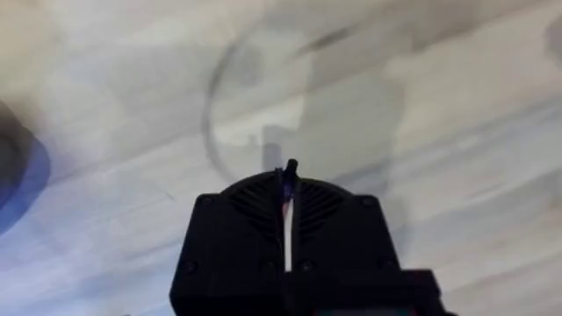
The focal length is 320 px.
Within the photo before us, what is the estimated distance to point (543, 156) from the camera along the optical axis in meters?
0.30

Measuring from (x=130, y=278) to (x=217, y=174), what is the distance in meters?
0.14

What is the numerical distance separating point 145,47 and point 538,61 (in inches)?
13.47

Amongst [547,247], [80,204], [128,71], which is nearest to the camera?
[128,71]

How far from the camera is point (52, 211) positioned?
0.972 feet

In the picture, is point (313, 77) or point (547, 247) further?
point (547, 247)

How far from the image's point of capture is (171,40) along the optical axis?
0.880 ft

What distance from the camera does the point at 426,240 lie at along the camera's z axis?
0.32 metres

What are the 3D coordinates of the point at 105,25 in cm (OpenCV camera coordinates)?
(-14.7, -10.5, 26.3)

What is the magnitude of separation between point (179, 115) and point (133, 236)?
0.12 m

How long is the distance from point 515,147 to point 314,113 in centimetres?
19.4

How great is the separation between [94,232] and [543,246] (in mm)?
442

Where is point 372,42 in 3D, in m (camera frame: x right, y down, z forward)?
(0.075, -0.095, 0.275)

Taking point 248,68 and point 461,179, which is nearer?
point 248,68

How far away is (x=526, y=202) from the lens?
1.029 feet

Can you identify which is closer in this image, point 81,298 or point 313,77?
point 313,77

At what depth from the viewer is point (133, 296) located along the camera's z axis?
1.038 ft

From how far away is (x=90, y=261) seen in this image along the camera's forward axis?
0.31 m

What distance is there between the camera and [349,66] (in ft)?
0.92

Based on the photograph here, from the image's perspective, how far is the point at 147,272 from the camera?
0.31m

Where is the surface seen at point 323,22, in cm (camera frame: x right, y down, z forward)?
(3.3, -11.0, 26.9)

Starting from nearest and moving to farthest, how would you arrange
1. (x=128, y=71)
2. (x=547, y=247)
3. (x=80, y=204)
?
(x=128, y=71) < (x=80, y=204) < (x=547, y=247)

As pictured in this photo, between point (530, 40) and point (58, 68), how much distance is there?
15.99 inches
